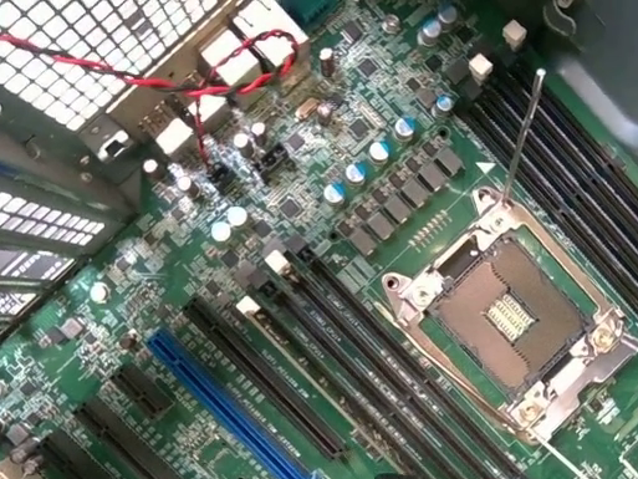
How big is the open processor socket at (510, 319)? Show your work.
Real span: about 8.5 cm
Edge pixels: (446, 250), (578, 392)
Apparent span = sqrt((578 - 446)^2 + (392 - 250)^2) = 194 px
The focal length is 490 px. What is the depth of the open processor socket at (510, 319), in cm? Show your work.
Distance = focal length * real span / apparent span = 490 * 8.5 / 194 = 21.5 cm
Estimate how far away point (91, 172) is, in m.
0.189
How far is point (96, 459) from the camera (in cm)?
21.0
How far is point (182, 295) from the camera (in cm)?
21.1
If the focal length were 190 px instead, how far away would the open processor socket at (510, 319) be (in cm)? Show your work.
Distance = focal length * real span / apparent span = 190 * 8.5 / 194 = 8.3 cm
